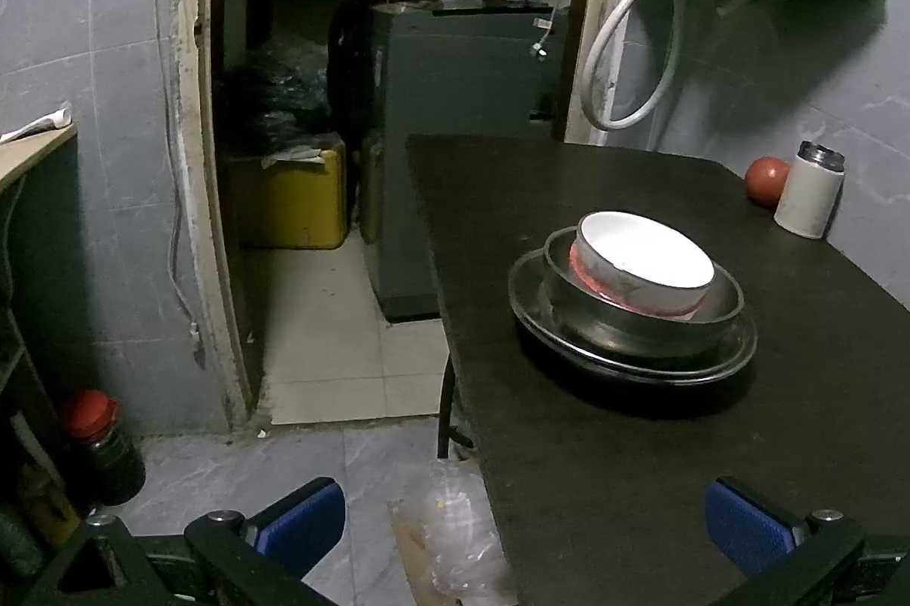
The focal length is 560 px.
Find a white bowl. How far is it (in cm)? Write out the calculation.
Position in the image: (633, 262)
Endpoints: (576, 235), (705, 292)
Size in pixels = √((705 − 576)² + (292 − 235)²) = 141 px
Actual size ≈ 8.2 cm
Distance = focal length × actual size ÷ size in pixels = 560 × 8.2 ÷ 141 = 32.6 cm
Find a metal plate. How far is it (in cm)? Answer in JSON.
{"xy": [529, 302], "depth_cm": 34.4}
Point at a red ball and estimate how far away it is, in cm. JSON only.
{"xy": [767, 174], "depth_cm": 63.9}
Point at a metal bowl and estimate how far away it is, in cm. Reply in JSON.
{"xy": [608, 326], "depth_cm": 31.3}
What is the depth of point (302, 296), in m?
1.653
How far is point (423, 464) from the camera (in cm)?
121.2
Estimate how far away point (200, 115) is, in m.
0.789
